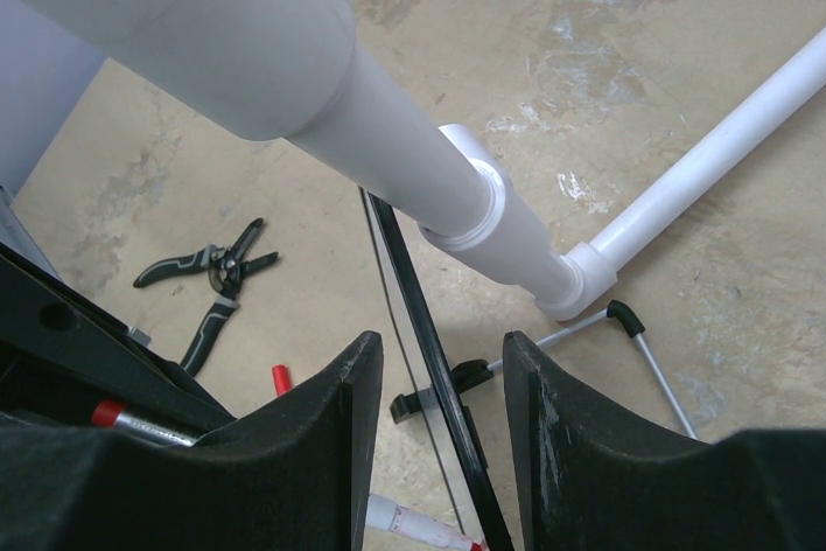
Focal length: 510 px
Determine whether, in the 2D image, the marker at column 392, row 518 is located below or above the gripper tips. Below
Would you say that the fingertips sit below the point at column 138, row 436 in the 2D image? No
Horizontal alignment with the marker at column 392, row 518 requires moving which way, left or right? Left
